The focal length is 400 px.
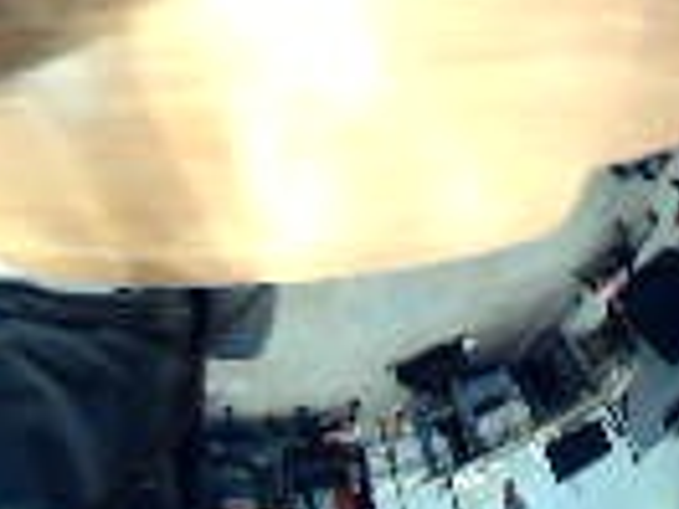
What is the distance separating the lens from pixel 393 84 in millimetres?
270

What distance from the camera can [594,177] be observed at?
6.434ft

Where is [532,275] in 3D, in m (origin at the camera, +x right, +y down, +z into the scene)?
(1.089, 0.187, 2.342)

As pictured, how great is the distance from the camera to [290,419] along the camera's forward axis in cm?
285.1

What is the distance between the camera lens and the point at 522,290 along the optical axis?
95.18 inches

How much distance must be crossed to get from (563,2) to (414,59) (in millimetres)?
135

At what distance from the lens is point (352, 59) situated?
0.800ft

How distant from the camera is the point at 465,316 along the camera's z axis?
7.864ft

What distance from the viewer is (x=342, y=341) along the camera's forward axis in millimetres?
2211

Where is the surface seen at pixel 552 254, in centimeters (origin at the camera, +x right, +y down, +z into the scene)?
(119.4, 8.7, 227.6)

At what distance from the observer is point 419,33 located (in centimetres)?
24.2

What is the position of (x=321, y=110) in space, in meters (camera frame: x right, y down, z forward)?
(-0.011, -0.099, 0.271)

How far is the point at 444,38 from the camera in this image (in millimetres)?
250
